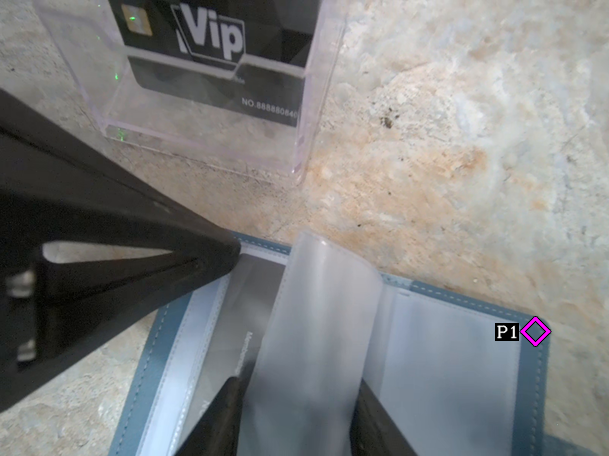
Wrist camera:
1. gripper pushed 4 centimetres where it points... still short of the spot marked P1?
No
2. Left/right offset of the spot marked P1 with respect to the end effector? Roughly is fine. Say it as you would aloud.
Right ten centimetres
